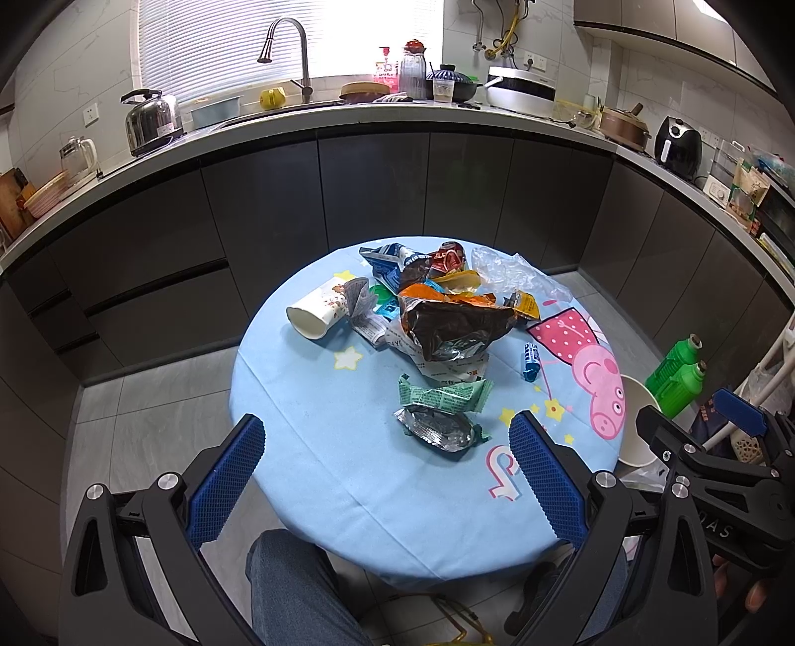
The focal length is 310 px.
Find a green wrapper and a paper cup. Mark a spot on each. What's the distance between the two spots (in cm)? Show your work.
Green wrapper: pixel (456, 398), depth ≈ 28.3 cm
Paper cup: pixel (321, 308), depth ≈ 38.2 cm
Difference across the image ≈ 17.8 cm
Depth difference = 38.2 - 28.3 = 9.9 cm
Straight-line distance = √(difference across the image² + depth difference²) = √(17.8² + 9.9²) = 20.4 cm
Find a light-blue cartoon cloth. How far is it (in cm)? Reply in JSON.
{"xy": [407, 510], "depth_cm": 25.8}
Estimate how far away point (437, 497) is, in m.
0.267
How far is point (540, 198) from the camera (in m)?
1.078
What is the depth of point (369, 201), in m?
0.892
